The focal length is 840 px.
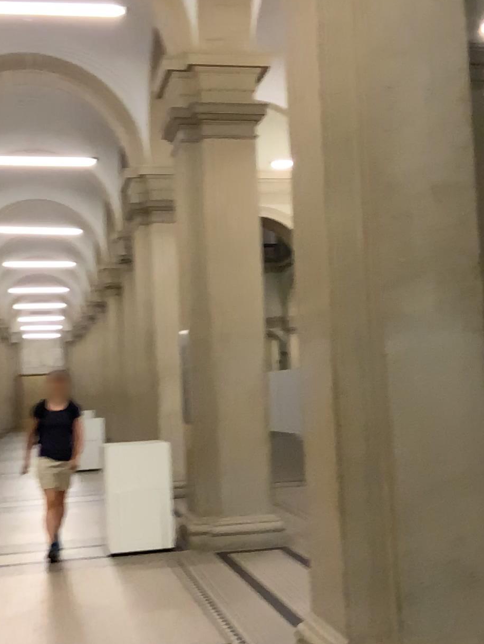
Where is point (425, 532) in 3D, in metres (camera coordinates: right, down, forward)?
(0.86, 0.98, 3.96)

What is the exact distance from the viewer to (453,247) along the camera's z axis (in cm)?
412

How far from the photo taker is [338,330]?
417 centimetres

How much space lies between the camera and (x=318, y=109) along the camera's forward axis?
173 inches

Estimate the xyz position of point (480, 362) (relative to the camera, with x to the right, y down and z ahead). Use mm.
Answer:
(1148, 195, 4100)

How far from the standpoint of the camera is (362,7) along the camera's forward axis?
4.21m

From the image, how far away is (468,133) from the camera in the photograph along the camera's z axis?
4.27 metres

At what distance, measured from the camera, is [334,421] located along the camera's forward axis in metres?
4.17

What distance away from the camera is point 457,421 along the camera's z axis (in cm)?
406

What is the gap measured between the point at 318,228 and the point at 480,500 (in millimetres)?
1545

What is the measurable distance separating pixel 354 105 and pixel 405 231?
70cm

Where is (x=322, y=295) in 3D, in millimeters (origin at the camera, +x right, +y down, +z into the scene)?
(401, -133, 4226)

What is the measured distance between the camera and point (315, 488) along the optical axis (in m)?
4.34

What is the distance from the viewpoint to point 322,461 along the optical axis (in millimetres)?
4247
